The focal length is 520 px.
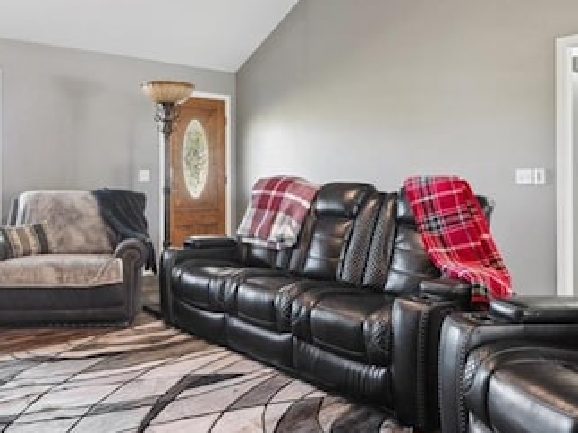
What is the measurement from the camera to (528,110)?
167 inches

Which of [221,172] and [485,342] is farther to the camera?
[221,172]

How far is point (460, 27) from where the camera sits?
14.8 ft

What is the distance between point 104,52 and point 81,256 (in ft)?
7.87

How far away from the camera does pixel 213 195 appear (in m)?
6.55

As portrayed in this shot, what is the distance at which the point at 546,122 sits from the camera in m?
4.16

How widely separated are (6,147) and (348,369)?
3.75 meters

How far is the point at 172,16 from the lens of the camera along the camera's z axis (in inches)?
202

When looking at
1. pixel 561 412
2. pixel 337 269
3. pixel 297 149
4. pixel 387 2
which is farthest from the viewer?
pixel 297 149

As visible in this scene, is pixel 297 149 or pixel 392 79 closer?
pixel 392 79

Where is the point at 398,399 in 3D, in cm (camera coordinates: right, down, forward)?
(45, 79, 249)

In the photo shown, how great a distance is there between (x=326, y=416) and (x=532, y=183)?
2664mm

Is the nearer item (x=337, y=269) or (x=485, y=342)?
(x=485, y=342)

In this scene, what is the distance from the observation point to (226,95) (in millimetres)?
6470

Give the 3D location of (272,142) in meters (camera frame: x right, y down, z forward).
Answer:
(-0.23, -0.90, 6.20)

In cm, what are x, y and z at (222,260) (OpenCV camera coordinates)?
(-51, 31, 385)

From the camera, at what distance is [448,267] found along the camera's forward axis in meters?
2.84

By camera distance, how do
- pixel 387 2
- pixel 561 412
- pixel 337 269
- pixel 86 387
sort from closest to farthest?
pixel 561 412 < pixel 86 387 < pixel 337 269 < pixel 387 2

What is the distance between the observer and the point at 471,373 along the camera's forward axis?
2021 millimetres

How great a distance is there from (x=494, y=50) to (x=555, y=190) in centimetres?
118

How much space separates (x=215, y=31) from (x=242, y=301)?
364 centimetres

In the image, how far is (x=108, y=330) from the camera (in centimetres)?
369

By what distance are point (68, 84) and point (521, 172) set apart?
415cm
